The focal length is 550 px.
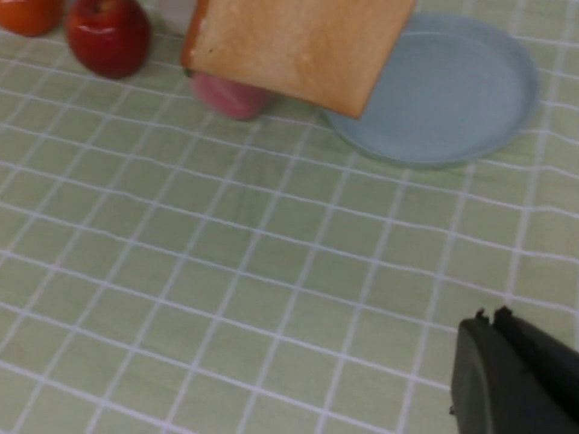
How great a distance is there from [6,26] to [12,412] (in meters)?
0.414

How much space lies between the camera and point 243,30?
1.030ft

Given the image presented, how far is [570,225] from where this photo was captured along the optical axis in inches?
16.20

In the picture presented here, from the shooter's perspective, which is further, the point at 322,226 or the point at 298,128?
the point at 298,128

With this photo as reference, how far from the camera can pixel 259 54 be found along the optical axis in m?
0.318

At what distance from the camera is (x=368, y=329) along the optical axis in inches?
14.98

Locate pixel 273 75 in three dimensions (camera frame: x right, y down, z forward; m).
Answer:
(-0.009, -0.083, 0.322)

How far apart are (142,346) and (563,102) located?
402 mm

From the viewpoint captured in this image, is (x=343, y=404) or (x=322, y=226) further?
(x=322, y=226)

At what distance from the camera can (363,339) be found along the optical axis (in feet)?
1.236

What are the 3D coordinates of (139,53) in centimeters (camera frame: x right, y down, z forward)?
(-14.6, -15.8, 53.3)

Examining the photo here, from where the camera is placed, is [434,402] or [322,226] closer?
[434,402]

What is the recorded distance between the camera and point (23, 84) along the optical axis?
0.564 m

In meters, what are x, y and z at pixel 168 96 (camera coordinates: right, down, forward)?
(-0.118, -0.118, 0.533)

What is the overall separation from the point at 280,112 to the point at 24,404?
31.5 cm

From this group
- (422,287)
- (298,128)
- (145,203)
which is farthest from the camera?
(298,128)

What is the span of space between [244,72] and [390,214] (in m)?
0.175

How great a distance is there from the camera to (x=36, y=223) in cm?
46.0

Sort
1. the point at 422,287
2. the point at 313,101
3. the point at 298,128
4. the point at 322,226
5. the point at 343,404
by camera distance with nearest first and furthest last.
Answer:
the point at 313,101 → the point at 343,404 → the point at 422,287 → the point at 322,226 → the point at 298,128

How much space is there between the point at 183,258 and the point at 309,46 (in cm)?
19.6

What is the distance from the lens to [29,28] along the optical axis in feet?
1.915

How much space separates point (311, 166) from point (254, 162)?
0.050 metres

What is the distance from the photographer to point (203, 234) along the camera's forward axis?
439mm
